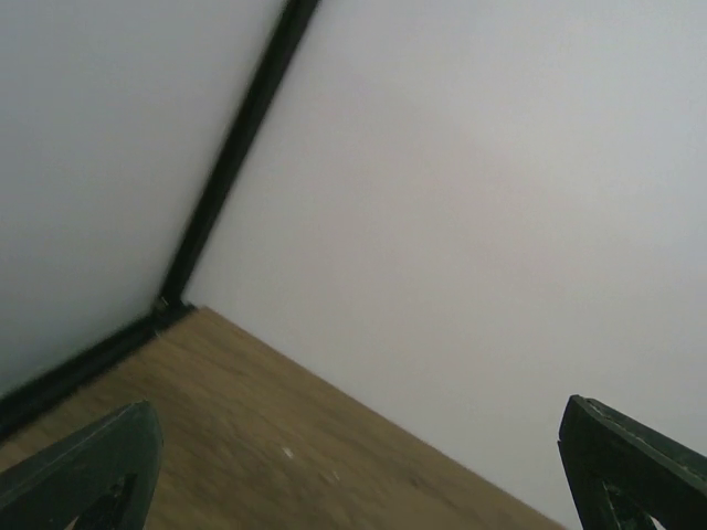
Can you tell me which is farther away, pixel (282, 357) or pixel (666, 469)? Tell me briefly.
Pixel (282, 357), by depth.
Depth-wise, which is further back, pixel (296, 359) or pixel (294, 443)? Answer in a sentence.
The more distant is pixel (296, 359).
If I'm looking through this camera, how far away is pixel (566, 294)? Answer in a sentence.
It's roughly 21.9 inches from the lens.
